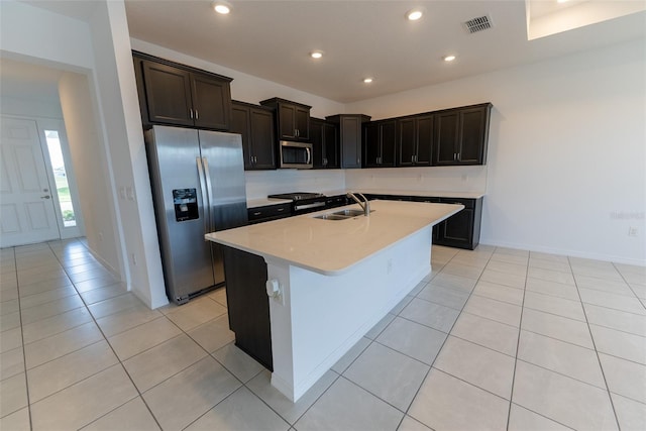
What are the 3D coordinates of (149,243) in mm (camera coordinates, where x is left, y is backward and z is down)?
(1626, -2438, 266)

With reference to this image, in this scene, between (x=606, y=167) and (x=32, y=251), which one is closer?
(x=606, y=167)

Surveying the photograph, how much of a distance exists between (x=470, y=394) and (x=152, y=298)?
268 cm

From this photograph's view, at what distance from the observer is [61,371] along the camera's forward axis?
1.73 metres

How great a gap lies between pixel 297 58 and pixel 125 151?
7.22ft

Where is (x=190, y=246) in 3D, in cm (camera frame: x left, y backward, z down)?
(131, -256, 31)

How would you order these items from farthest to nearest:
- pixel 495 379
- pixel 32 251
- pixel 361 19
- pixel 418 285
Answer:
1. pixel 32 251
2. pixel 418 285
3. pixel 361 19
4. pixel 495 379

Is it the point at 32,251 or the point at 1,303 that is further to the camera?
the point at 32,251

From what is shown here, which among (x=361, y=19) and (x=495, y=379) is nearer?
(x=495, y=379)

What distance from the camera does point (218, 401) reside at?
4.86 ft

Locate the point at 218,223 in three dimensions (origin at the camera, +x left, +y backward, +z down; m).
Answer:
(1.12, -2.77, 0.09)

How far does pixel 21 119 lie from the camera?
4.58m

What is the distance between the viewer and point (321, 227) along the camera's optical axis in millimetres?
1979

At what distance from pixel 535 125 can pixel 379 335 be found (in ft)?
12.4

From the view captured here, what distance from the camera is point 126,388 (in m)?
1.59

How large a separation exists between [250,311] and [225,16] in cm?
254

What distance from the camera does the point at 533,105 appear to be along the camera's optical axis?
144 inches

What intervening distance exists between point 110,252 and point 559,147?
6157 millimetres

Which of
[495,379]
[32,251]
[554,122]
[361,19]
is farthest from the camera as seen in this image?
[32,251]

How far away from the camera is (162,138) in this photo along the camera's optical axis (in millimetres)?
2273

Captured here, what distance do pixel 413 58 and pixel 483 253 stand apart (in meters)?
2.91

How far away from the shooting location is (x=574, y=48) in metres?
3.19

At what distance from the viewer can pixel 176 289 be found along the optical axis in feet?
8.27
